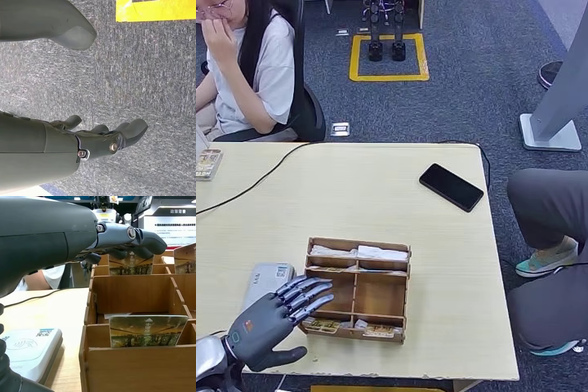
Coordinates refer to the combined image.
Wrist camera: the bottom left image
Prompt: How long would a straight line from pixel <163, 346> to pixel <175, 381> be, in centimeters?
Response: My estimate is 3 centimeters.

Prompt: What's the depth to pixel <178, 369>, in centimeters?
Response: 13 centimeters from the camera.

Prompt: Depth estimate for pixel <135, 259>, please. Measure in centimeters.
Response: It's roughly 20 centimeters from the lens.

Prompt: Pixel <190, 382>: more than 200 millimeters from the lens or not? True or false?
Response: False

